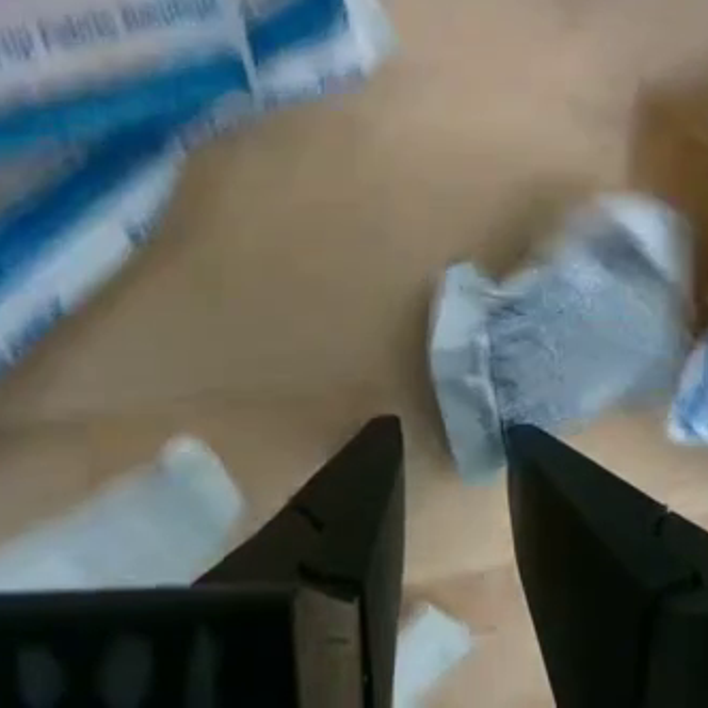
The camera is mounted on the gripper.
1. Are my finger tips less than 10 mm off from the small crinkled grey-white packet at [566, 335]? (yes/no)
No
